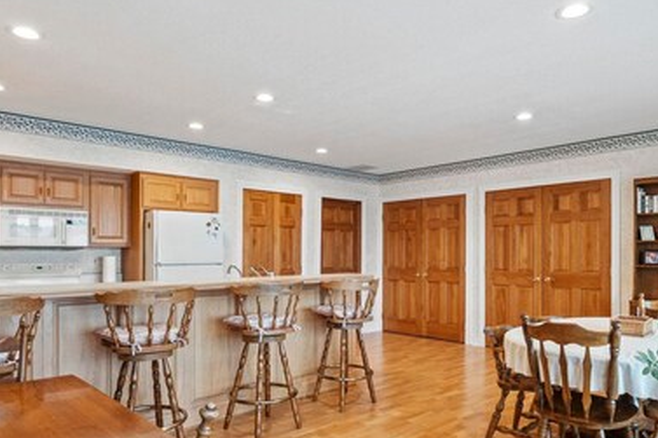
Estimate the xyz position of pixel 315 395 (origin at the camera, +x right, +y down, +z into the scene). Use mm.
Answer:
(-101, 1395, 3904)

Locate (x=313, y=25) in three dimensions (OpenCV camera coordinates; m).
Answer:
(-0.07, -1.02, 2.72)

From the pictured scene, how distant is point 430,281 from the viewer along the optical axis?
22.3 feet

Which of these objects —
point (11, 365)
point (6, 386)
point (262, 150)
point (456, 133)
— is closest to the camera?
point (6, 386)

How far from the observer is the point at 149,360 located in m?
2.93

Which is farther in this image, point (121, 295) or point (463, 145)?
point (463, 145)

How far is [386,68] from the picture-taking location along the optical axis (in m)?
3.28

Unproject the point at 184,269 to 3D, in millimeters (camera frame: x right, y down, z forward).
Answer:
(-1471, 530, 5229)

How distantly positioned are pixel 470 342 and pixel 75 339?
4.72m

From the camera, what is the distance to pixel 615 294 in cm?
492

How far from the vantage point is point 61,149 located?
4.85 metres

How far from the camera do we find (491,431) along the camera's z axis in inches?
115

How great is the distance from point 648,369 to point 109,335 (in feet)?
8.72

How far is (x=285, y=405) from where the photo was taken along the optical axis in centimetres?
380

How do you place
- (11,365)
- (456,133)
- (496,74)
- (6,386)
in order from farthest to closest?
(456,133), (496,74), (11,365), (6,386)

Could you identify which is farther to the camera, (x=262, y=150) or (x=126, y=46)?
(x=262, y=150)

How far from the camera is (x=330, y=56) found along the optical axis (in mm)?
3127

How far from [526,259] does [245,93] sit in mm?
3764

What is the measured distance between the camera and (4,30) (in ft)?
9.50

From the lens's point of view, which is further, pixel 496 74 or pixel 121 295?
pixel 496 74

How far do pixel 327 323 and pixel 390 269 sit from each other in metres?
3.41

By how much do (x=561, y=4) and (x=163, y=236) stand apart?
4056 millimetres

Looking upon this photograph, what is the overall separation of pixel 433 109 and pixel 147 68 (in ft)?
7.15
